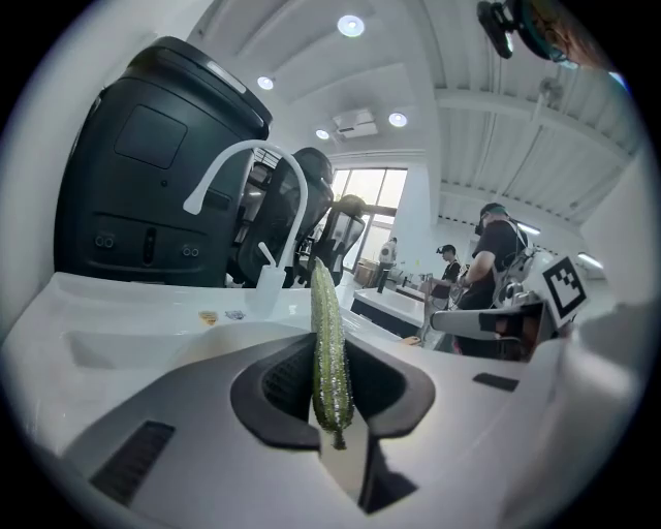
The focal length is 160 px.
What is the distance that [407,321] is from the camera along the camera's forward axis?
27.24 inches

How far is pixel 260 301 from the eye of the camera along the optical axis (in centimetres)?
32.1

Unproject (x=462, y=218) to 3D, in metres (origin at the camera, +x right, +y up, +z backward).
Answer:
(3.852, 1.217, -3.600)

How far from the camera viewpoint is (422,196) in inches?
162.04

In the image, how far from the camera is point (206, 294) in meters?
0.28

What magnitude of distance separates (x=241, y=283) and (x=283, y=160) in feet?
1.98

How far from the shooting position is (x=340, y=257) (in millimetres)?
1375

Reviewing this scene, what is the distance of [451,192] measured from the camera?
7.937 ft

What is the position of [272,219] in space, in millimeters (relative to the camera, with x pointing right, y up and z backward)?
(-273, 198, -712)

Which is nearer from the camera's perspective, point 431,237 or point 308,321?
point 308,321

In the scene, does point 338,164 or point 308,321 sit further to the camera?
point 338,164

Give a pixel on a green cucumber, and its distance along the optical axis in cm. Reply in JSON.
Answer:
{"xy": [327, 346], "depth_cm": 8.4}

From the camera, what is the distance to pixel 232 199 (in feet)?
1.41

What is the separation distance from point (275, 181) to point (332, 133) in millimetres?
5960

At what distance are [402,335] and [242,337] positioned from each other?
740 mm

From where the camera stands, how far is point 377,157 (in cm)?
479.3

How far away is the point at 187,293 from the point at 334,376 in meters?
0.34

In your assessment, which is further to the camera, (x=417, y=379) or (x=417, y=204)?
(x=417, y=204)
